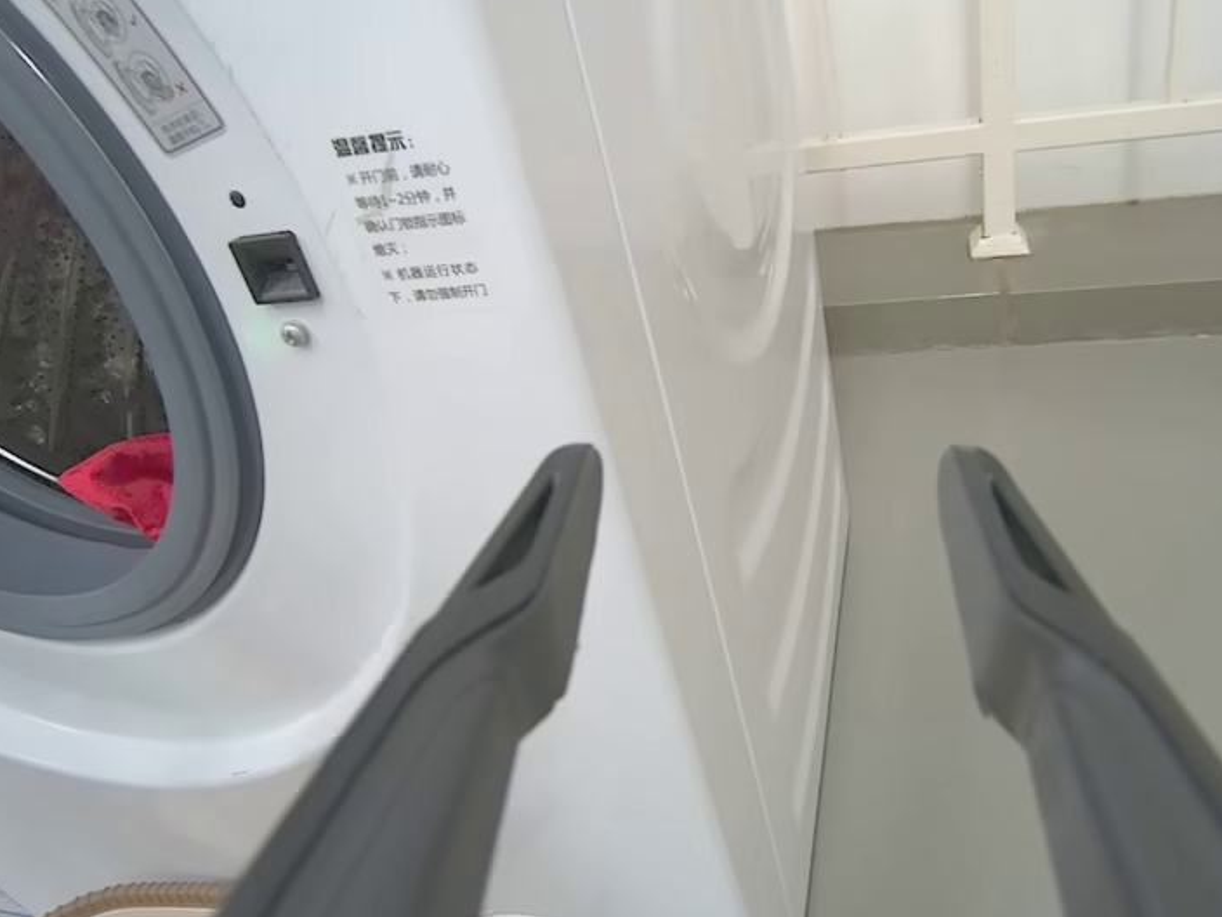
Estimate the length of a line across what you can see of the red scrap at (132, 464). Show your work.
Physical size ≈ 3.9 cm
Endpoints: (106, 513), (149, 434)
Size in the image = √((149 - 106)² + (513 - 434)²) = 90 px
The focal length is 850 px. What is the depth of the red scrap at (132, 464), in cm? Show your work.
Depth = focal length · physical size / size in the image = 850 · 3.9 / 90 = 36.8 cm
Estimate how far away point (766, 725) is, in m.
0.43
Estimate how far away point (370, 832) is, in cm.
6.0
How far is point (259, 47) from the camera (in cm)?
20.4
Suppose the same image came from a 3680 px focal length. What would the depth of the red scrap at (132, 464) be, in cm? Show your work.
Depth = focal length · physical size / size in the image = 3680 · 3.9 / 90 = 159.5 cm
